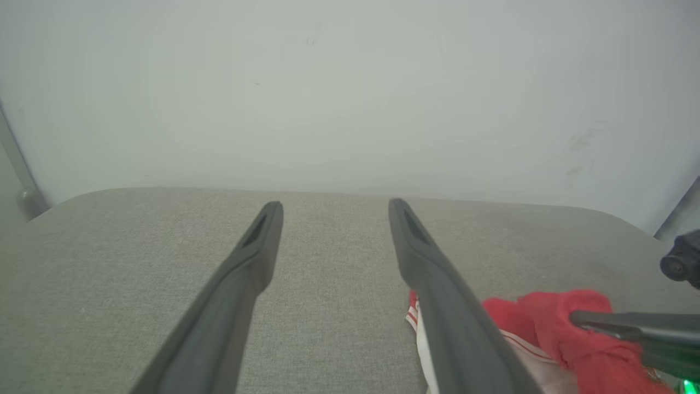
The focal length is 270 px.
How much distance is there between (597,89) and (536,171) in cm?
24.1

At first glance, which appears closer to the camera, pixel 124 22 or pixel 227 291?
pixel 227 291

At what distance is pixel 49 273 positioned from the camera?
279 mm

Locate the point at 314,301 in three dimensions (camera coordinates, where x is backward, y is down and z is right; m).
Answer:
(-0.280, 0.119, -0.035)

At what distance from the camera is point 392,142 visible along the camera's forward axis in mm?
655

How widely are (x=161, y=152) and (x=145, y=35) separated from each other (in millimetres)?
243

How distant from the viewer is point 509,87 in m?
0.622

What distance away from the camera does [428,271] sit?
7.4 cm

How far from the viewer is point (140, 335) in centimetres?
22.9

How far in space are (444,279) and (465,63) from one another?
63.9cm

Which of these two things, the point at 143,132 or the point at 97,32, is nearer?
the point at 97,32

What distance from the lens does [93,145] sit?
0.595 meters

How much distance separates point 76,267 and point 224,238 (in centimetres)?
15.8

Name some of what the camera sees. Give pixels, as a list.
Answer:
- garment [552, 328]

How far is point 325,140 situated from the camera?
63.6 cm

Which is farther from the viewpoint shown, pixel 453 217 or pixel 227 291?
pixel 453 217

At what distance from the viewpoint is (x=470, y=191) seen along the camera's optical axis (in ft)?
2.456

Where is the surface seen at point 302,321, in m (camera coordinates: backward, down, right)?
(-0.258, 0.130, -0.044)
